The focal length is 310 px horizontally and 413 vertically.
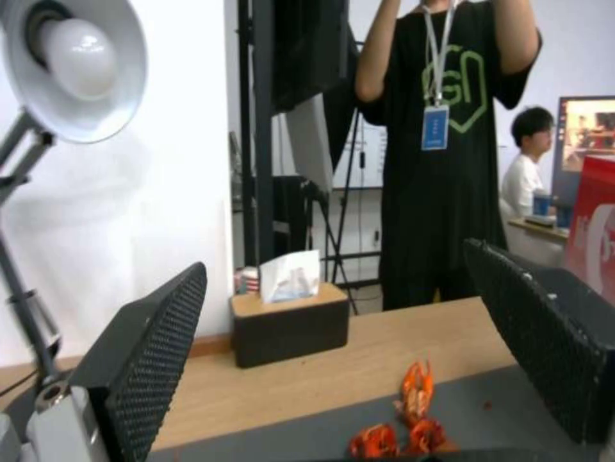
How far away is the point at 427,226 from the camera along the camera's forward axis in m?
0.986

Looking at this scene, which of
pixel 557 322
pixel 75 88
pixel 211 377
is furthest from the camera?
pixel 211 377

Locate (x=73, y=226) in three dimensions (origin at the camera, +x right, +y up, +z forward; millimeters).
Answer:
(-424, 13, 571)

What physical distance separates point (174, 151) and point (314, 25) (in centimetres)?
38.0

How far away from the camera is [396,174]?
40.52 inches

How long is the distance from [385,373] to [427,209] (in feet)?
1.778

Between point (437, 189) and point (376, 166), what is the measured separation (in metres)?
1.703

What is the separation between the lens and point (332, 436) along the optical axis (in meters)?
0.443

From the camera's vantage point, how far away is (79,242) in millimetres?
576

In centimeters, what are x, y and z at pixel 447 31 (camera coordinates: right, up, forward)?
(41.4, 45.0, 91.5)

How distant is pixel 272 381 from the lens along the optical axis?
55.1 cm

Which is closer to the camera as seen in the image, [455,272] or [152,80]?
[152,80]

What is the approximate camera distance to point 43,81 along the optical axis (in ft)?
0.935

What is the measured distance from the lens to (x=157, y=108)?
0.575 m

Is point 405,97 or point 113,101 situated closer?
point 113,101

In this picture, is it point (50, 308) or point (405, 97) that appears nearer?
point (50, 308)

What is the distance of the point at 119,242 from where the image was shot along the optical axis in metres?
0.593

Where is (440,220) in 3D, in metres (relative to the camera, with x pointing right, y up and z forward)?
(0.416, 0.036, 0.973)

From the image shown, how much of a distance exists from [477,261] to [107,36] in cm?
37.2

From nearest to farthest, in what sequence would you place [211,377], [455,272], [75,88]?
[75,88], [211,377], [455,272]

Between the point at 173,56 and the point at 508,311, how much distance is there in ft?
2.027

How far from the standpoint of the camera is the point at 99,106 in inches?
12.80

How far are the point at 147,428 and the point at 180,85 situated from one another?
1.922ft
